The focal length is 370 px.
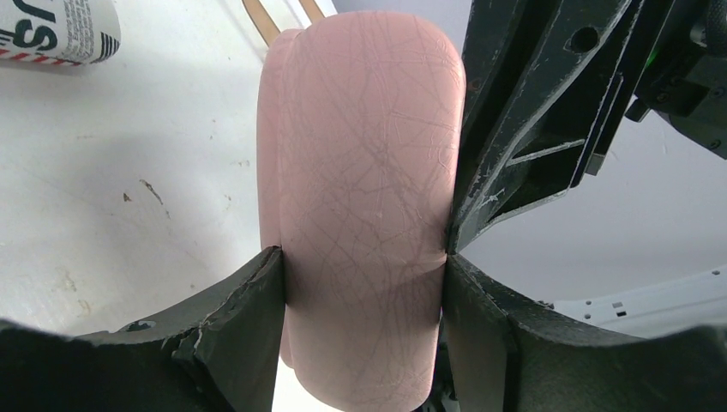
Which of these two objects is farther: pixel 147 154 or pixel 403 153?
pixel 147 154

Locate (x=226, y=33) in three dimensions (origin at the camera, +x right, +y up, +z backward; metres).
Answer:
(-0.135, 0.160, -0.326)

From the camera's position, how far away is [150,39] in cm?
25.0

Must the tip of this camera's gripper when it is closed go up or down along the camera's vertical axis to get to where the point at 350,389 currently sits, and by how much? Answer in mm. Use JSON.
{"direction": "down", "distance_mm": 43}

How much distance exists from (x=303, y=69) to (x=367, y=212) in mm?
48

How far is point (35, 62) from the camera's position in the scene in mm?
181

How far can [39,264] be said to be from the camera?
0.507 ft

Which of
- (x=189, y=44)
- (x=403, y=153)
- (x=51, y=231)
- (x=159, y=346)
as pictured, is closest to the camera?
(x=159, y=346)

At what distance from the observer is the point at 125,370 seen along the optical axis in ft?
0.160

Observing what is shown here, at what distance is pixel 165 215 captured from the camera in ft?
0.703

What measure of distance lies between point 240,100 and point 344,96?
234mm

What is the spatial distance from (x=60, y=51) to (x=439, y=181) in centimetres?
19.0

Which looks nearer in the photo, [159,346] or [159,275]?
[159,346]

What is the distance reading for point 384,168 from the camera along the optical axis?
0.113 meters

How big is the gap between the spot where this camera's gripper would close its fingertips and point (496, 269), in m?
0.630

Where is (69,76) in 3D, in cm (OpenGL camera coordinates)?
(-16.6, 7.3, -19.4)

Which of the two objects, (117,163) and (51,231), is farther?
(117,163)

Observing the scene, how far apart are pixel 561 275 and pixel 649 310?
343 mm

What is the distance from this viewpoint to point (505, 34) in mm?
128

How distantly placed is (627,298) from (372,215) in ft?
1.228

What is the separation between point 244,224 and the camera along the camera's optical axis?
0.869 feet

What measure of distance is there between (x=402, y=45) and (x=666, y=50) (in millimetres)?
169

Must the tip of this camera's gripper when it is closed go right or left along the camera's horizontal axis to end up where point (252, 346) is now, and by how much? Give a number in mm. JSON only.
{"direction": "left", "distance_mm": 32}

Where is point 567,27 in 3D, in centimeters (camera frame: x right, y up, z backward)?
(6.0, 6.0, -11.9)

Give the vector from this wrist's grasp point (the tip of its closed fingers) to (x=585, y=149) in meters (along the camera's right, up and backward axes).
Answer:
(0.088, 0.045, -0.007)

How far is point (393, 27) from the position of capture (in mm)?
111

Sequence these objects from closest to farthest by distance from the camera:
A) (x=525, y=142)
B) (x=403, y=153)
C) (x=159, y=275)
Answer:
(x=403, y=153) < (x=525, y=142) < (x=159, y=275)
